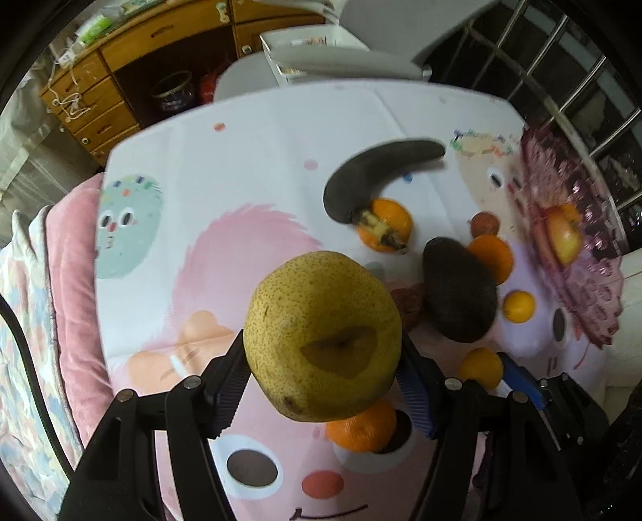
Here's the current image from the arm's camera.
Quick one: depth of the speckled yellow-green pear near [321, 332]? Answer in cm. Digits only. 7.9
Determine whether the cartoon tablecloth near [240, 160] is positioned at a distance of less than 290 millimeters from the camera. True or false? true
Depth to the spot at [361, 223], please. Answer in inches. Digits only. 5.7
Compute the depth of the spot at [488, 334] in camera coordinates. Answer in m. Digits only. 0.182
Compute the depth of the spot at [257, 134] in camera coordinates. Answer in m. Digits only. 0.214
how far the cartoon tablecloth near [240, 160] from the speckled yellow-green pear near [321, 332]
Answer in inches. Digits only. 7.6
